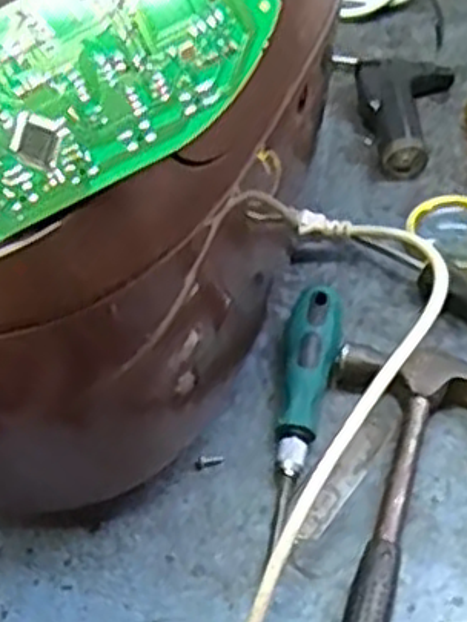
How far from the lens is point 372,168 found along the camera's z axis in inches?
26.54

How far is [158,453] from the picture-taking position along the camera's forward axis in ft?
1.53

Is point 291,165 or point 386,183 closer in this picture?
point 291,165

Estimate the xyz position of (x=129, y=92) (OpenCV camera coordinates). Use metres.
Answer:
(-0.033, -0.067, 0.294)

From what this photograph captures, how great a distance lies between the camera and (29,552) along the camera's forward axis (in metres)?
0.46

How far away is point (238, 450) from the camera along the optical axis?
19.86 inches

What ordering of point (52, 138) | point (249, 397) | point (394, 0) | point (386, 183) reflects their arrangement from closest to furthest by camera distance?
point (52, 138) < point (249, 397) < point (386, 183) < point (394, 0)

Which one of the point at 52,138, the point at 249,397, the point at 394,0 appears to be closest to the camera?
the point at 52,138

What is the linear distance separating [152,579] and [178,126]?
248mm

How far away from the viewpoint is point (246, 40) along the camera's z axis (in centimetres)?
29.7

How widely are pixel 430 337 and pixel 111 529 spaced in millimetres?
227

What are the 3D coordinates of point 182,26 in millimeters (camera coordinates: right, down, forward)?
(-17, -87, 296)

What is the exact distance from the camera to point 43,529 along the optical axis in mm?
467

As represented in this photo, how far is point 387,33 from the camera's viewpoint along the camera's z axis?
0.79 m

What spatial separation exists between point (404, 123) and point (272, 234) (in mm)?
175

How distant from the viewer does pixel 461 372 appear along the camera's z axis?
1.687ft

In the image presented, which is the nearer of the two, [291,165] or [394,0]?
[291,165]

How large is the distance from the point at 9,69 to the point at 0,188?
0.118 feet

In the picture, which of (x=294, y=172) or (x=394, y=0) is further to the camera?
(x=394, y=0)

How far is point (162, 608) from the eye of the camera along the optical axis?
0.44m

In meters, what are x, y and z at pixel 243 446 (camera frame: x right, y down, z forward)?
(0.005, 0.076, 0.506)

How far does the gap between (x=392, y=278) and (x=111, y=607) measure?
0.28 metres
